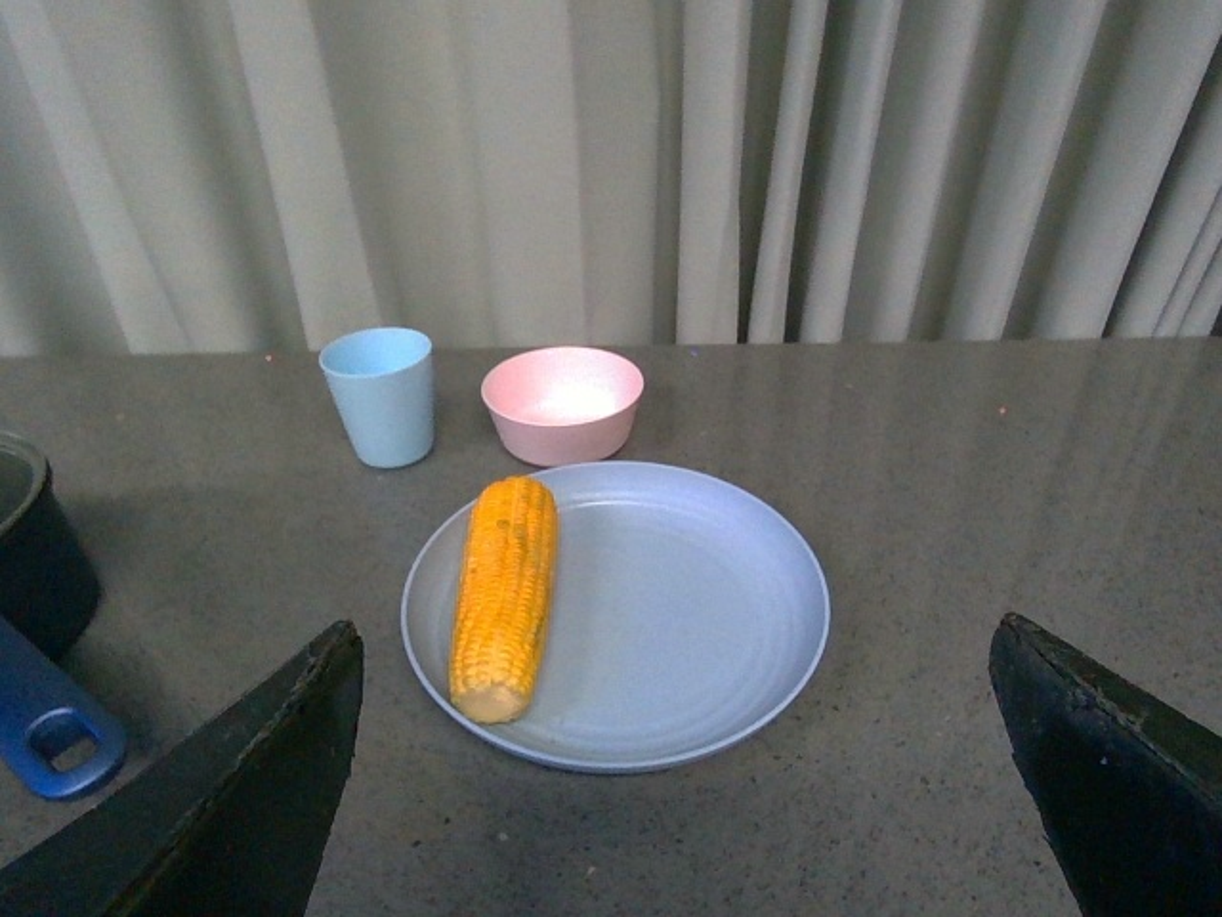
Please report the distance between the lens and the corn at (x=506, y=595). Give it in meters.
I'd estimate 0.372 meters.
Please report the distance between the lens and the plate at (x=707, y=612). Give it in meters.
I'd estimate 0.420 meters.
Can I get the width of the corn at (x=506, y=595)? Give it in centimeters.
About 4.6 centimeters across.
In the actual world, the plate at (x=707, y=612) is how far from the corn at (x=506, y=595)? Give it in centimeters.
roughly 11.6 centimeters
